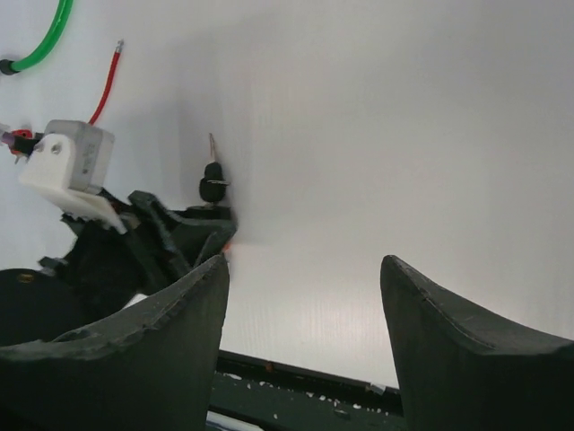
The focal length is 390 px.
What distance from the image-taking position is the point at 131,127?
1.489ft

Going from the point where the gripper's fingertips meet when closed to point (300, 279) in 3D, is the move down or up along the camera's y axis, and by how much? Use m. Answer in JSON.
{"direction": "down", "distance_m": 0.040}

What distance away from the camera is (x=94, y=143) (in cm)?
24.3

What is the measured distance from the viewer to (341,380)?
340mm

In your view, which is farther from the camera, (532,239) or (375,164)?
(375,164)

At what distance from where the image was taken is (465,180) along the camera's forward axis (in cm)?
26.8

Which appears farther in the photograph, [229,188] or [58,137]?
[229,188]

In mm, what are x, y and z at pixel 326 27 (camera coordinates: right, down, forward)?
(32, -154, 314)

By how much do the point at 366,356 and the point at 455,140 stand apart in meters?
0.187

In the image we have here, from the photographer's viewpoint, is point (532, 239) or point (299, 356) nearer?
point (532, 239)

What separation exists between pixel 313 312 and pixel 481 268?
5.76 inches

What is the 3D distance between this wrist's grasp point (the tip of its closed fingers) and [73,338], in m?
0.087

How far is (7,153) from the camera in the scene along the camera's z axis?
0.617 metres

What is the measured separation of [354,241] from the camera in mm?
317

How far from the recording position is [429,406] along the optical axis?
0.089m

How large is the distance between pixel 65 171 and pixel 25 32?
0.467m

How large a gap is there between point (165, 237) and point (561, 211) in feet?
0.885

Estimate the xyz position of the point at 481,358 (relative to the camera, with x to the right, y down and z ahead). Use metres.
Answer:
(0.031, 0.023, 0.061)

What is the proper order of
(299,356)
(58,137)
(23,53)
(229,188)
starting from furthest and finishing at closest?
(23,53), (229,188), (299,356), (58,137)

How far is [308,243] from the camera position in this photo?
1.116ft

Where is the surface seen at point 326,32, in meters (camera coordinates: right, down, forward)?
(0.032, -0.150, 0.314)

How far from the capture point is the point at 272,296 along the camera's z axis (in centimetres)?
36.7

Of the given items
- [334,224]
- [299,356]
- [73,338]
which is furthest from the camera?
[299,356]

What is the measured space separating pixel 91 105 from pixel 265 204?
0.945 ft

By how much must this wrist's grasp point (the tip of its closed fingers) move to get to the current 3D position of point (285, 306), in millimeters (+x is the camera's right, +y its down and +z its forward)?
(-7, 67, 211)

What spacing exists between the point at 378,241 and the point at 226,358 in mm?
216

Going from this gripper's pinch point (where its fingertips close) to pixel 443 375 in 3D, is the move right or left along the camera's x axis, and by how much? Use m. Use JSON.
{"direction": "right", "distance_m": 0.026}
